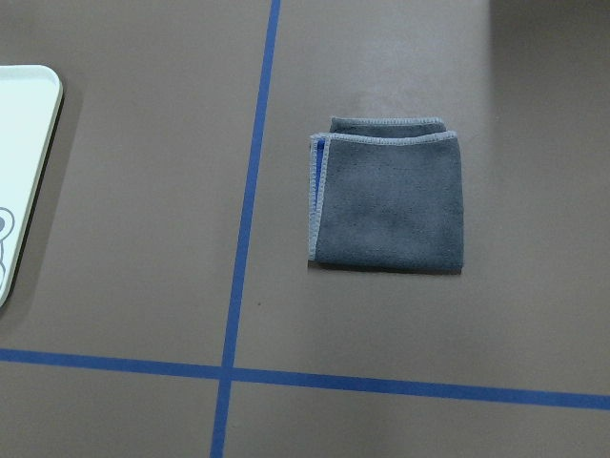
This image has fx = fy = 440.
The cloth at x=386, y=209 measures 5.0 inches across.
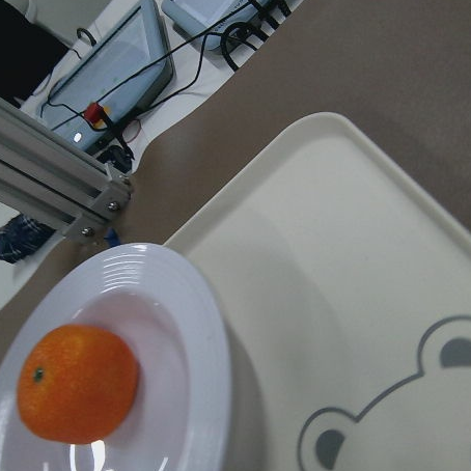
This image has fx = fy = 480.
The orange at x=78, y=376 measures 2.6 inches across.
